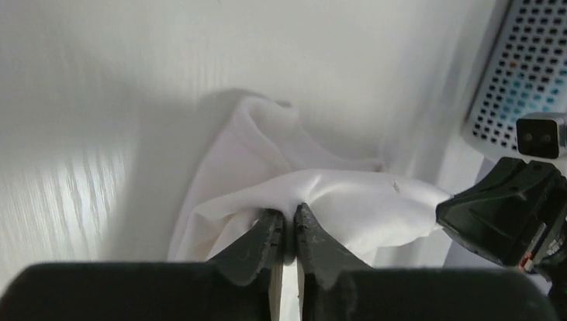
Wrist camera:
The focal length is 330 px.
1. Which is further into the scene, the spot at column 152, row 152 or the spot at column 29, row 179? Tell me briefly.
The spot at column 152, row 152.
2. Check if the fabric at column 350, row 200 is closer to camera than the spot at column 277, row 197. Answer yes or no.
no
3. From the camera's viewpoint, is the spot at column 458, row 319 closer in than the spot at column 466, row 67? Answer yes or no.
yes
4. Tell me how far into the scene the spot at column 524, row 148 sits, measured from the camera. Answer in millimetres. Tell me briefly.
Depth: 339 mm.
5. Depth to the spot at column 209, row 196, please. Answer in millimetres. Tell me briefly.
Looks like 197 mm.
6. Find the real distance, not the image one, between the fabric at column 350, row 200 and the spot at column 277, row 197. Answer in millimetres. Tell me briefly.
Looks like 62 mm.
